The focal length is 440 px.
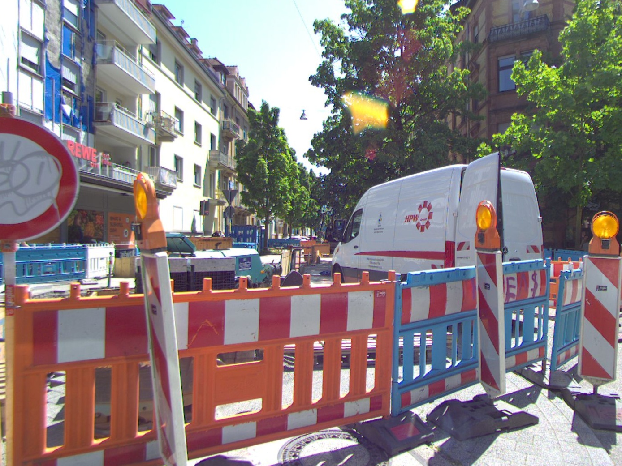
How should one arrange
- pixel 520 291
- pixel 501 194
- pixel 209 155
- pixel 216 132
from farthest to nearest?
pixel 216 132, pixel 209 155, pixel 501 194, pixel 520 291

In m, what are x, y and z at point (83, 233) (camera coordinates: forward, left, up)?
(2.33, 1.14, 0.00)

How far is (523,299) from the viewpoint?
4092 millimetres

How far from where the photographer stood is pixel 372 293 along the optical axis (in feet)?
36.6

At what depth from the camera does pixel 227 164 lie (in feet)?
145

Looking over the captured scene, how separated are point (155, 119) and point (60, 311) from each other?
18.7 m

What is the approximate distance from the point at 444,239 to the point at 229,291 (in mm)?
3579

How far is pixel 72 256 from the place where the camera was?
260 centimetres

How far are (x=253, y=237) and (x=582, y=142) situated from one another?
25.0 meters

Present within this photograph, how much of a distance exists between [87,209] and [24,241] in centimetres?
30

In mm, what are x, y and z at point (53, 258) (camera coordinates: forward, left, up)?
(2468, 1359, -132)

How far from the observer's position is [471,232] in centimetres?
640

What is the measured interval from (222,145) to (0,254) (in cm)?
4402

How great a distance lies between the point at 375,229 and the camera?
367 inches

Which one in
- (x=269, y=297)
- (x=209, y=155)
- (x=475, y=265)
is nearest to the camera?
(x=475, y=265)

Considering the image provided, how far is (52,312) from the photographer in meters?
12.1

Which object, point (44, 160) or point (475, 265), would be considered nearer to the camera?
point (44, 160)

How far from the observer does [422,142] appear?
20.7 metres

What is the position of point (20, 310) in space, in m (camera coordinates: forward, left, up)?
(9.37, 5.79, -1.49)

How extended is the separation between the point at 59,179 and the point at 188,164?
34876mm

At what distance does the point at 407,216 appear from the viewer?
26.7 feet

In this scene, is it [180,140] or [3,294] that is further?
[180,140]

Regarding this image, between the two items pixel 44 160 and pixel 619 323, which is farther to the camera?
pixel 619 323
